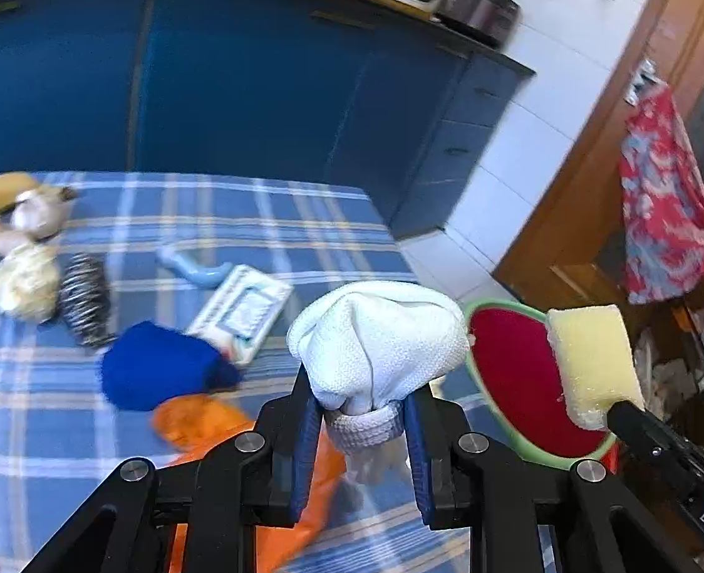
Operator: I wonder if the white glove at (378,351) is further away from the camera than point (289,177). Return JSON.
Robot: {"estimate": false}
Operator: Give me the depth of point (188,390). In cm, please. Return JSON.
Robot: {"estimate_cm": 21.3}
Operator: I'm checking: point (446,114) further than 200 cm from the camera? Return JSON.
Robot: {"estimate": false}
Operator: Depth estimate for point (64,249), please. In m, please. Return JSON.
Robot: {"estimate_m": 0.280}
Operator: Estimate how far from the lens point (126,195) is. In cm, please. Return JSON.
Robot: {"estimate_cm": 35.5}
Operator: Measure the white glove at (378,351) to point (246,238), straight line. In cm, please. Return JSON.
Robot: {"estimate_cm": 30.4}
